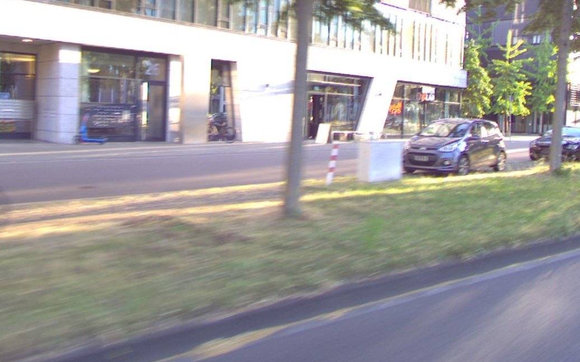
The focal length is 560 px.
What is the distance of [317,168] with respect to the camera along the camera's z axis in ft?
51.7

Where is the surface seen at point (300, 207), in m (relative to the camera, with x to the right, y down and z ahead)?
(0.12, 0.34, 7.50)

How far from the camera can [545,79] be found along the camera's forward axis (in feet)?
171

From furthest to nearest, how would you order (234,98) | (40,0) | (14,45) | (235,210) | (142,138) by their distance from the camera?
(234,98) > (142,138) > (14,45) > (40,0) > (235,210)

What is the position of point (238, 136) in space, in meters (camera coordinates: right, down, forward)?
(-2.19, -1.78, 23.13)

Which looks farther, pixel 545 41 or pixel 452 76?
pixel 545 41

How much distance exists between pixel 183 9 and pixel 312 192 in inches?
573

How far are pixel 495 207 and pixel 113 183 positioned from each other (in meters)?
6.88

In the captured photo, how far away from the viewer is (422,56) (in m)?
35.4

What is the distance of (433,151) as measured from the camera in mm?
14961

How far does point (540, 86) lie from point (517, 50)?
26.6 ft

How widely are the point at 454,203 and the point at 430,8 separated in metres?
28.9

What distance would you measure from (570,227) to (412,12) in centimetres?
2857

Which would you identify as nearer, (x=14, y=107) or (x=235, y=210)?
(x=235, y=210)

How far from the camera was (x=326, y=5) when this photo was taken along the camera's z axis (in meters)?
8.66

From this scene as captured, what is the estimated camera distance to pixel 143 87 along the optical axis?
2106 cm

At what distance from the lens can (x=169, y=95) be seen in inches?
858

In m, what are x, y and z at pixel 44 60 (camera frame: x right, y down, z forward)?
(-8.91, -4.17, 19.14)

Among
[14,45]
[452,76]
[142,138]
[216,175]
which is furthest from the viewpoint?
[452,76]

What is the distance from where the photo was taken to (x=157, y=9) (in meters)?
20.8

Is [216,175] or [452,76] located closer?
[216,175]

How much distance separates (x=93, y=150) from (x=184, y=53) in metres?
6.03

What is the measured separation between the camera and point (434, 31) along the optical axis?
35.9 m
